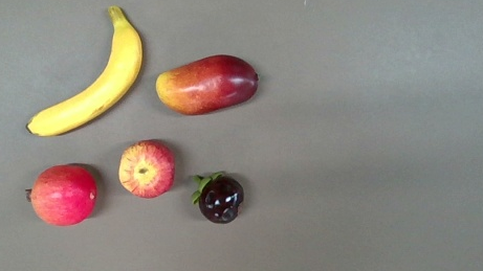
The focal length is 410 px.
Input: If the mango-like fruit at (210, 84) were picked up and set down at the banana, which way would it have moved across the image: left or right?
Output: left
Input: State whether the small dark fruit at (219, 194) lies to the right or left of the banana as seen in the image.
Output: right
Input: With the mango-like fruit at (210, 84) as the reference, is the small dark fruit at (219, 194) down or up on screen?
Output: down
